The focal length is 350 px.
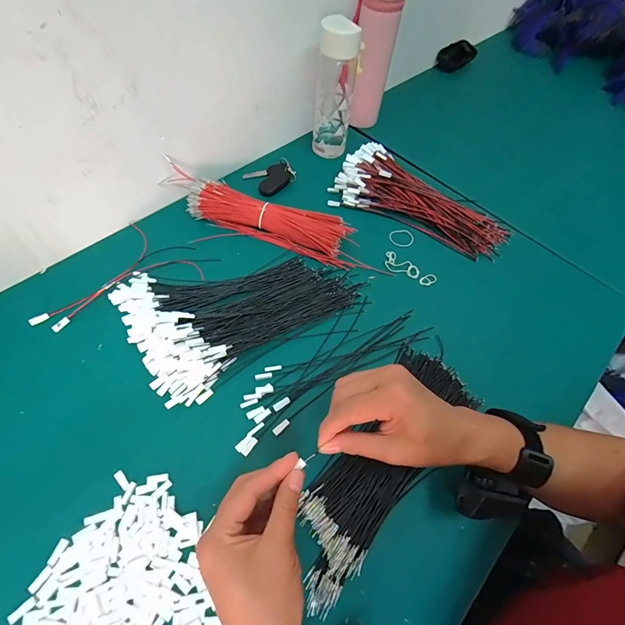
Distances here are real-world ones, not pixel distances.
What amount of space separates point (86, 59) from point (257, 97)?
24.9cm

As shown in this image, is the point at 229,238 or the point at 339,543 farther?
the point at 229,238

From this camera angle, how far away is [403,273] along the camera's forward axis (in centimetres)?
49.8

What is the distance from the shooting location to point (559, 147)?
3.025 feet

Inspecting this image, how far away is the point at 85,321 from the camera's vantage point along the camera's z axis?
42.2 cm

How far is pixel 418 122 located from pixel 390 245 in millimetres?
496

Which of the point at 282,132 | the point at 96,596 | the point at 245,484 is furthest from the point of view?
the point at 282,132

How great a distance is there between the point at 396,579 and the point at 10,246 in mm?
569

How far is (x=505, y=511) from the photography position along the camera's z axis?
319 mm

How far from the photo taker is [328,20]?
473mm

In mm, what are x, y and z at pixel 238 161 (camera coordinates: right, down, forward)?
(-122, -251, 577)

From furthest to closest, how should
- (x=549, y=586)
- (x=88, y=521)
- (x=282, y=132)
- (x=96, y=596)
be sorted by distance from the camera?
(x=282, y=132), (x=549, y=586), (x=88, y=521), (x=96, y=596)

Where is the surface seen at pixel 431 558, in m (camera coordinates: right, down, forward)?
(0.121, 0.249, 0.353)

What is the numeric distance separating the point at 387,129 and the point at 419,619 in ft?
3.296

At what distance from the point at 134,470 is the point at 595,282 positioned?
0.655 metres

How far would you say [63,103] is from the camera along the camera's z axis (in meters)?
0.357

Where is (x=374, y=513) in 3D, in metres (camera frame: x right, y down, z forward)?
(0.060, 0.193, 0.334)

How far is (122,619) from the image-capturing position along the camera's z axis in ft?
0.935

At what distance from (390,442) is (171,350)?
24.8 cm

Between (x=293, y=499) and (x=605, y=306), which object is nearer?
(x=293, y=499)

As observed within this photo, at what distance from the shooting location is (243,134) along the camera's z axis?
0.557 meters

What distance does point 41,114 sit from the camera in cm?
35.1

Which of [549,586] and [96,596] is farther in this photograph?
[549,586]
